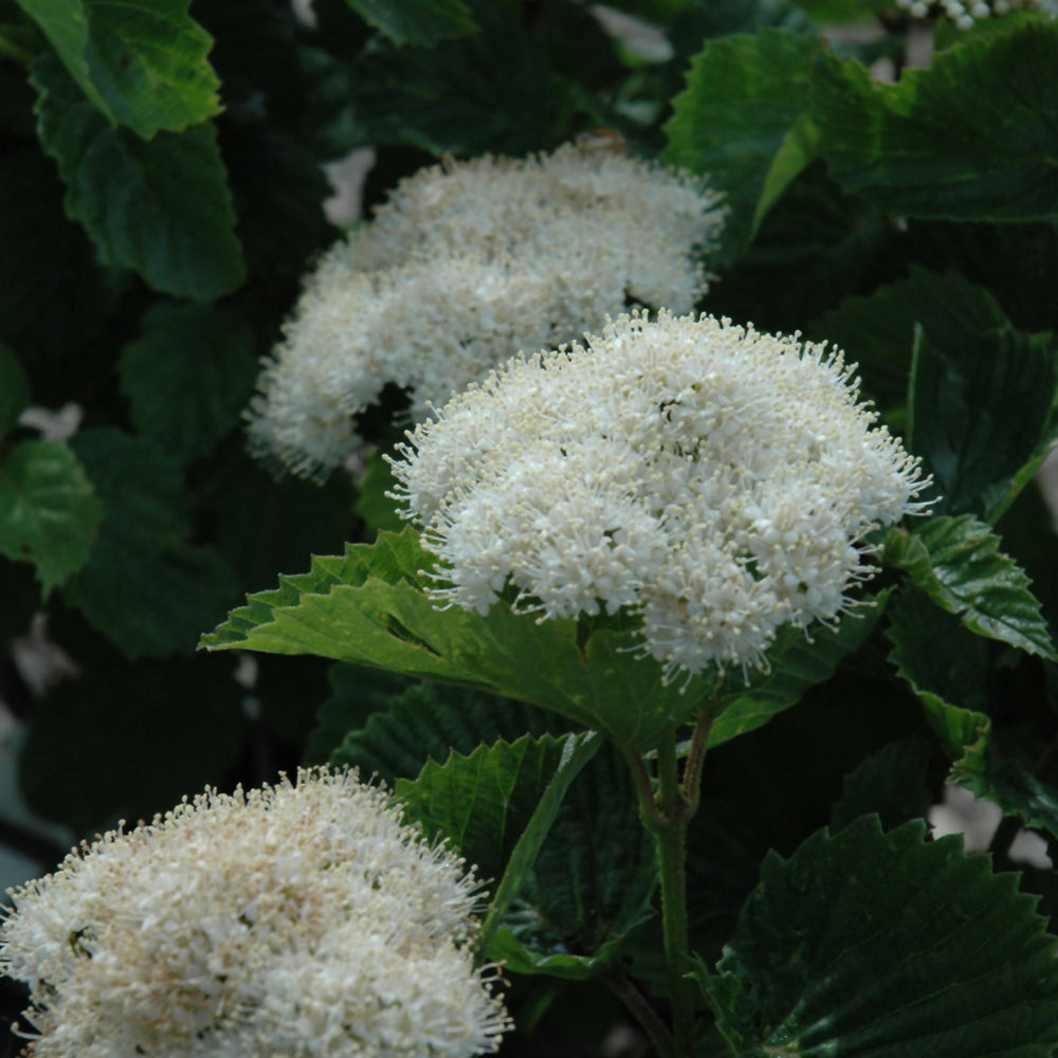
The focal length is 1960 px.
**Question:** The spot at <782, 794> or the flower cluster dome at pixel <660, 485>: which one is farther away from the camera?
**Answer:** the spot at <782, 794>

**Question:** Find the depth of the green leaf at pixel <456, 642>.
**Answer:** approx. 310 millimeters

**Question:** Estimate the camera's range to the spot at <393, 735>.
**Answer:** approx. 378 millimeters

